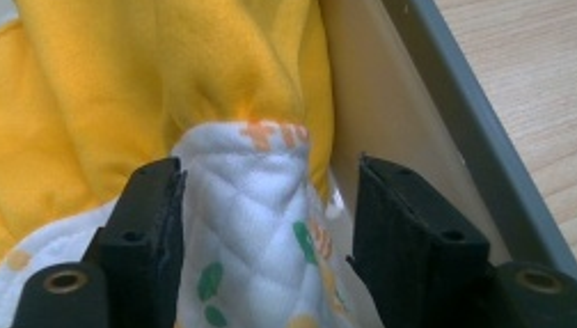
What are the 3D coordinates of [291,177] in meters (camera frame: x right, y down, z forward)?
(0.000, 0.003, 0.099)

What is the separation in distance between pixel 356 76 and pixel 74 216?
92mm

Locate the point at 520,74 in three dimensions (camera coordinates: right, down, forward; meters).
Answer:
(0.094, -0.036, 0.218)

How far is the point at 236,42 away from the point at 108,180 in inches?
2.56

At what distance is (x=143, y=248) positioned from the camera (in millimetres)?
67

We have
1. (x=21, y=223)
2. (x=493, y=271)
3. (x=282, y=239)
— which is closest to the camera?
(x=493, y=271)

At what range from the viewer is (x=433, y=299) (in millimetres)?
77

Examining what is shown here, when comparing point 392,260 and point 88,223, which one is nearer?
point 392,260

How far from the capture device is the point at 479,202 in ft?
0.377

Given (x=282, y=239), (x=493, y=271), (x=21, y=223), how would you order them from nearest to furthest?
(x=493, y=271) < (x=282, y=239) < (x=21, y=223)

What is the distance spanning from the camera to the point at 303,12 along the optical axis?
124 millimetres

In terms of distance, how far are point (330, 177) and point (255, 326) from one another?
9.8 centimetres

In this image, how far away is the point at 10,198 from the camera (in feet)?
0.453

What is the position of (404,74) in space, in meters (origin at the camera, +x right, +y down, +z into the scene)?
(0.027, -0.022, 0.126)

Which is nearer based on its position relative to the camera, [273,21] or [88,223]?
[273,21]

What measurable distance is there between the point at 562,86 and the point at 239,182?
0.173 meters

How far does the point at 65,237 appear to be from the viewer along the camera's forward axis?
138 millimetres

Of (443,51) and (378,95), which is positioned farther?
(378,95)

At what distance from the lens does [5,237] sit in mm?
138

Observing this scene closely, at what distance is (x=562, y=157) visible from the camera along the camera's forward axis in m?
0.209

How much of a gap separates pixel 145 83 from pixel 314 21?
2.06 inches

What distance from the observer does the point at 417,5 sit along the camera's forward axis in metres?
0.116

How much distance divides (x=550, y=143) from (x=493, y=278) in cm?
15.7
